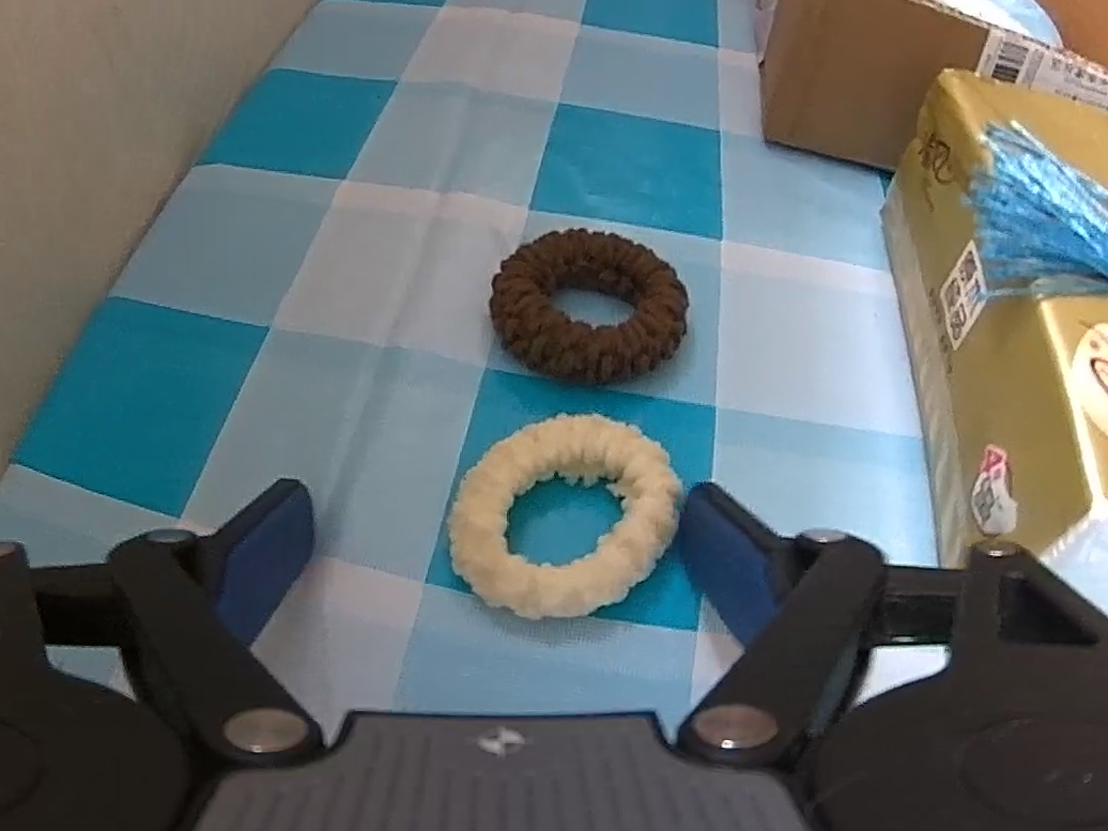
**If a hook dragged the blue tassel at pixel [1052, 232] horizontally until it reached the nearer side edge of the picture, would it move left or right?**
right

**Pushing the blue tassel at pixel [1052, 232] rightward: does that bring it nearer the image centre?**
no

